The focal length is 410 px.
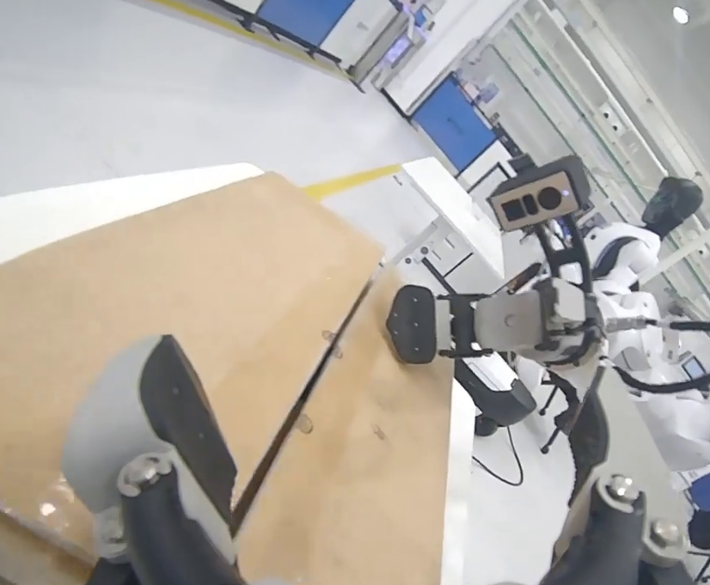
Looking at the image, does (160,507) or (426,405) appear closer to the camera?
(160,507)

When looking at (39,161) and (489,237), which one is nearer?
(39,161)

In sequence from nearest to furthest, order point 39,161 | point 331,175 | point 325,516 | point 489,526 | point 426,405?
1. point 325,516
2. point 426,405
3. point 39,161
4. point 489,526
5. point 331,175

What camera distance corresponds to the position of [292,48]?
14.611ft

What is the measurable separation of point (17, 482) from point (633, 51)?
687.1 cm

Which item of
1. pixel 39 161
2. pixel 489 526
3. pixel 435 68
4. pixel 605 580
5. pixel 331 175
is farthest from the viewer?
pixel 435 68

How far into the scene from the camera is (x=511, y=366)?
6.663ft

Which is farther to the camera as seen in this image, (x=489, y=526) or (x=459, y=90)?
(x=459, y=90)

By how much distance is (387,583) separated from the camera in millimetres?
169

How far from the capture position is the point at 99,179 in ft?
4.67

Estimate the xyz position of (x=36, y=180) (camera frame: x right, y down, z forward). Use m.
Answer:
(-0.907, -0.317, 1.245)

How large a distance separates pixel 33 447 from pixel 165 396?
0.07 metres

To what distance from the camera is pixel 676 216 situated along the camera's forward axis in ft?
5.51

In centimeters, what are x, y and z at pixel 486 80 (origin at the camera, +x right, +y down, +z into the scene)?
(184.8, -297.4, 597.4)

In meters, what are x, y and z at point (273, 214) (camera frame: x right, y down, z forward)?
(-0.059, -0.057, 0.314)

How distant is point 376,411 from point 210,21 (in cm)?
369.4

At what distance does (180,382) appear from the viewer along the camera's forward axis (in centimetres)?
10.2

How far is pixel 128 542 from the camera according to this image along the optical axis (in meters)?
0.06

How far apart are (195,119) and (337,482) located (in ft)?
7.56

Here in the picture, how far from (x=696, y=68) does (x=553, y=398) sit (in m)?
4.88

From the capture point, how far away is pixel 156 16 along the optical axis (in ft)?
8.38

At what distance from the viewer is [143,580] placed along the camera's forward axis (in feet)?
0.20

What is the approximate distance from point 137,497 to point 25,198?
0.41m
